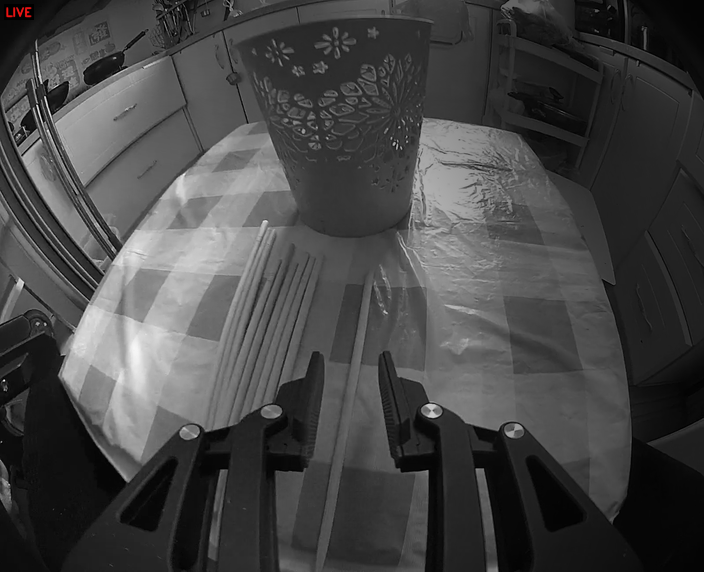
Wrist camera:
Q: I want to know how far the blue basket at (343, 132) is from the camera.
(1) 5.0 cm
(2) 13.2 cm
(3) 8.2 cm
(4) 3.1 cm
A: 2
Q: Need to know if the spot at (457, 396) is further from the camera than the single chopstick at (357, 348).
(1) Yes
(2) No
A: 2
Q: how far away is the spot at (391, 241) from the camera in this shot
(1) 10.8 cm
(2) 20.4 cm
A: 2
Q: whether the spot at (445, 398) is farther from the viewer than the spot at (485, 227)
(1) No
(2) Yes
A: 1
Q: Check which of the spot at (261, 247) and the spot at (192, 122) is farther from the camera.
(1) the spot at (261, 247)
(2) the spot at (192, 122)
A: 2
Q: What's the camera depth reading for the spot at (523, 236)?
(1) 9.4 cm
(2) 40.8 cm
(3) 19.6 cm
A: 3
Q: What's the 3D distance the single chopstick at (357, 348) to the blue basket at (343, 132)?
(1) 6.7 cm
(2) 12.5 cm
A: 2
